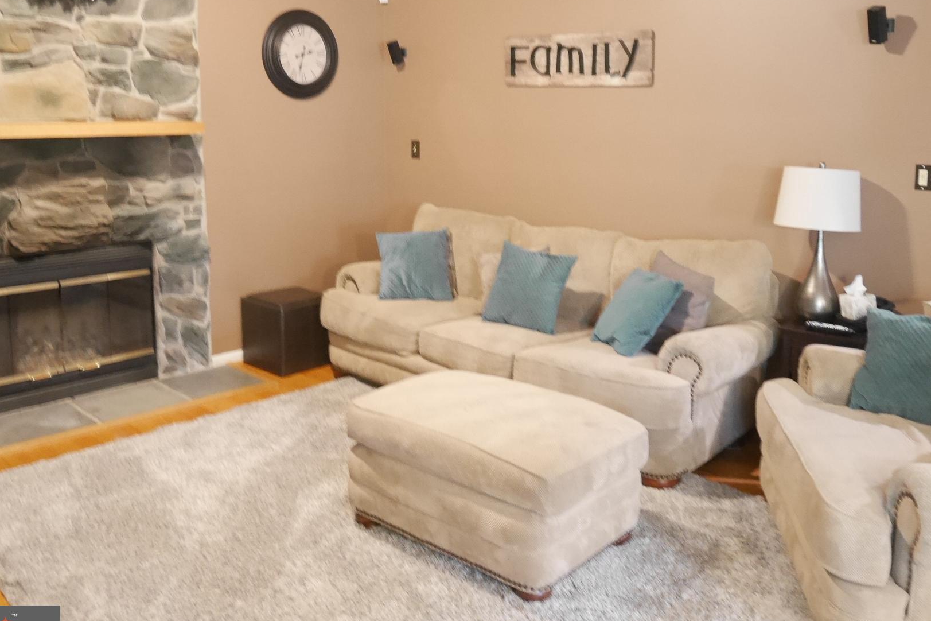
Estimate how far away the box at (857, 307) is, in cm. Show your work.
Endpoints: (839, 305), (876, 305)
True size ≈ 16.5 cm
Size in pixels = 876 - 839 = 37 px
Focal length ≈ 810 px
Depth = focal length · true size / size in pixels = 810 · 16.5 / 37 = 361.2 cm
